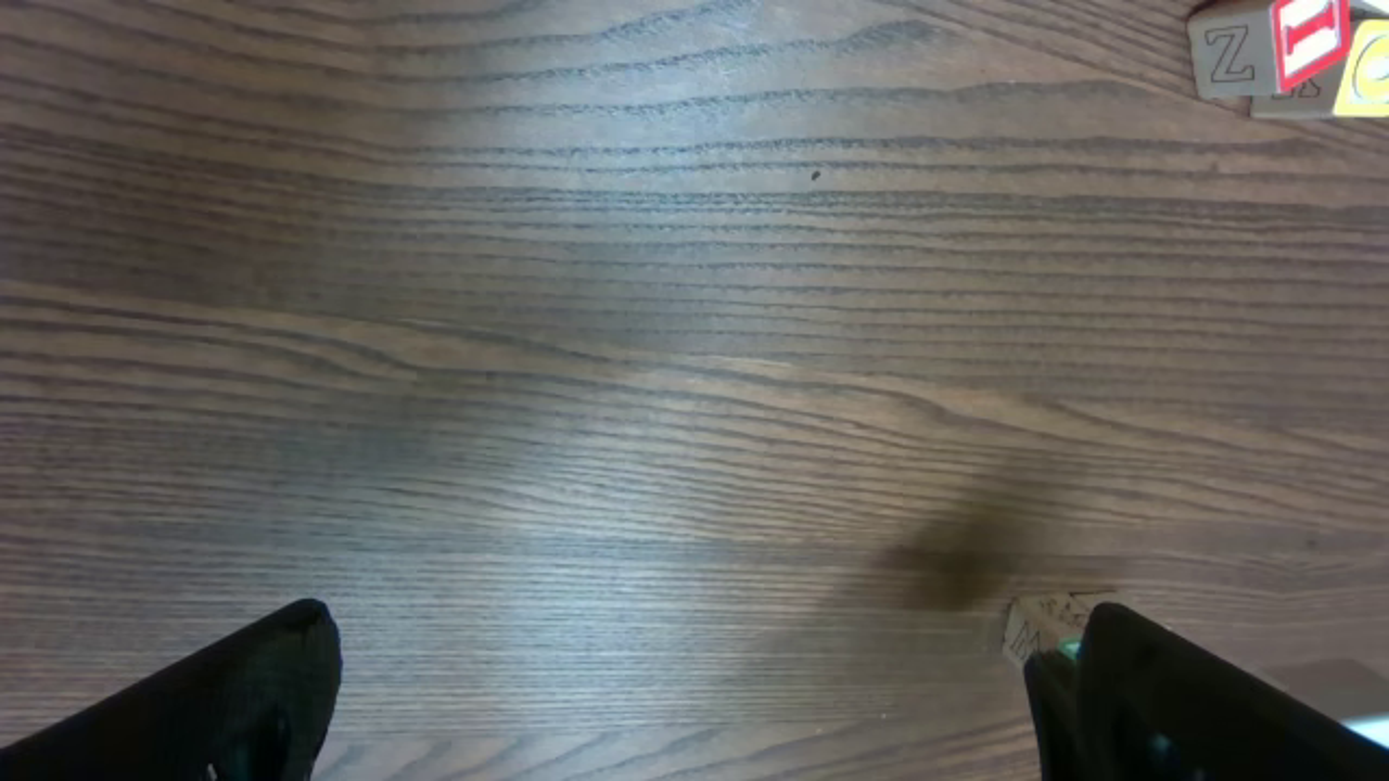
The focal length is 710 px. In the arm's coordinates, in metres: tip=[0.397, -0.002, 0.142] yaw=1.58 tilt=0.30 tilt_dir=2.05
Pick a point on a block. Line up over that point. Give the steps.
Block: pixel (1266, 44)
Spot straight below the gripper: (575, 354)
Gap right in the picture: about 0.225 m
Gap up in the picture: about 0.100 m
Picture right, in the arm's axes = (cos(yaw), sin(yaw)) = (cos(1.58), sin(1.58)) = (-0.009, 1.000)
Picture up, in the arm's axes = (-sin(yaw), cos(yaw)) = (-1.000, -0.009)
Move = gap right * picture right + gap up * picture up = 0.225 * (-0.009, 1.000) + 0.100 * (-1.000, -0.009) = (-0.102, 0.224) m
New position = tip + move = (0.397, -0.002) + (-0.102, 0.224) = (0.295, 0.222) m
Length of the move = sqrt((-0.102)^2 + 0.224^2) = 0.246 m
Lined up to begin with (within 0.02 m)? 0.246 >= 0.02, so no
